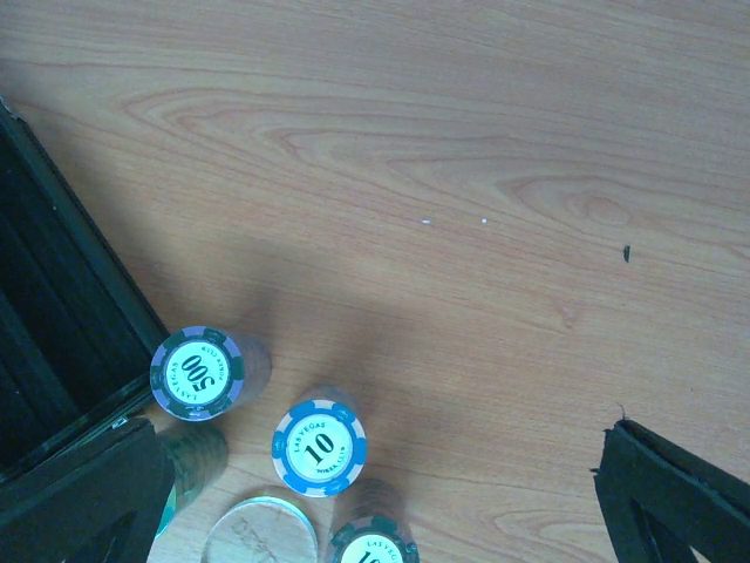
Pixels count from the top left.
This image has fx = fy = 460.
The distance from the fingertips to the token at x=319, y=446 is 108 millimetres.
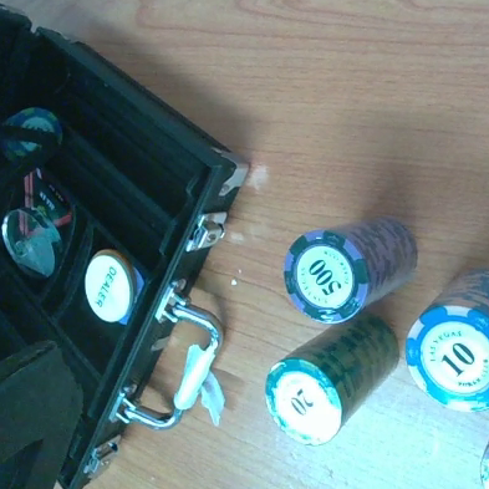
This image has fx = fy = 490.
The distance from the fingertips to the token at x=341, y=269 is 108 millimetres.
